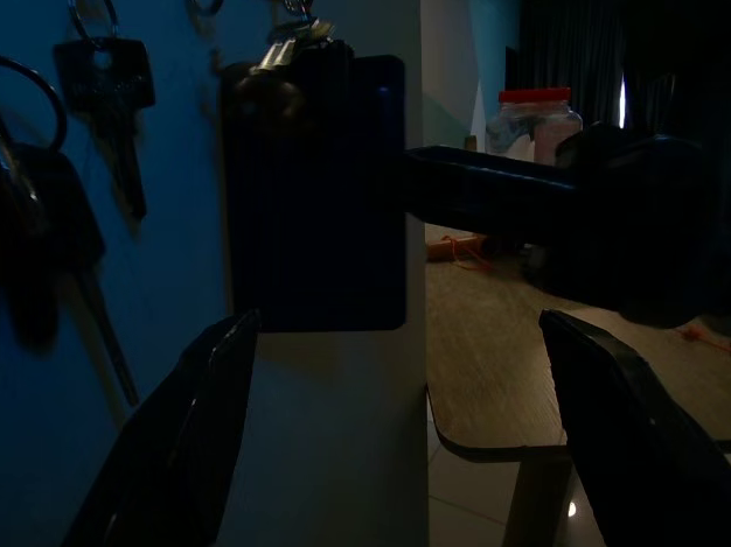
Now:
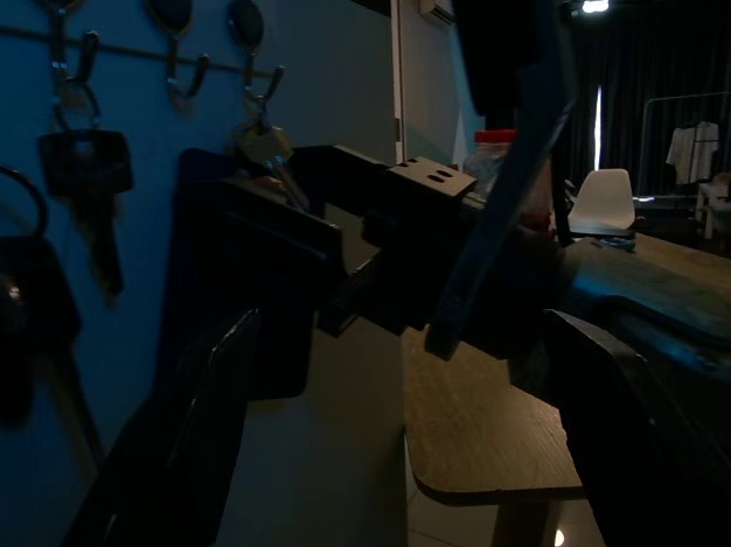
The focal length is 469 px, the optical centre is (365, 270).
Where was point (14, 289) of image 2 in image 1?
[34, 192]
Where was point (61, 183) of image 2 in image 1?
[80, 95]
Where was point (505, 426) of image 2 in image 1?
[529, 385]
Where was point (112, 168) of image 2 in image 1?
[133, 81]
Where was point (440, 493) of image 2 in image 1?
[464, 449]
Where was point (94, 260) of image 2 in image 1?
[116, 183]
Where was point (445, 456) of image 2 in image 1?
[468, 413]
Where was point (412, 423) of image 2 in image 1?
[435, 382]
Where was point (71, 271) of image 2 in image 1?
[93, 192]
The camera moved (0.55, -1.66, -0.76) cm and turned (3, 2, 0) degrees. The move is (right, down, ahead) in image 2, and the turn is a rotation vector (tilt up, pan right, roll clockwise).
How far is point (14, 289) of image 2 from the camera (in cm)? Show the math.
Match in image 1: (34, 192)
Lens distortion: small
With the camera's turn undone = (34, 192) rotated by (-3, -2, 0) degrees = (11, 215)
Parallax in y = 215 - 289 = -74 px
Pixels from centre = 215 - 270 = -55 px
Depth = (focal length * move down - pixels from centre * move ahead) / parallax = (469 * (-1.66) - (-55) * (-0.76)) / (-74) = (-778.54 - 41.8) / (-74) = -820.34 / (-74) = 11.1 cm
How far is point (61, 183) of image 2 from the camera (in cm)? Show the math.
Match in image 1: (80, 95)
Lens distortion: small
With the camera's turn undone = (80, 95) rotated by (-3, -2, 0) degrees = (63, 119)
Parallax in y = 119 - 183 = -64 px
Pixels from centre = 119 - 270 = -151 px
Depth = (focal length * move down - pixels from centre * move ahead) / parallax = (469 * (-1.66) - (-151) * (-0.76)) / (-64) = (-778.54 - 114.76) / (-64) = -893.3 / (-64) = 14.0 cm
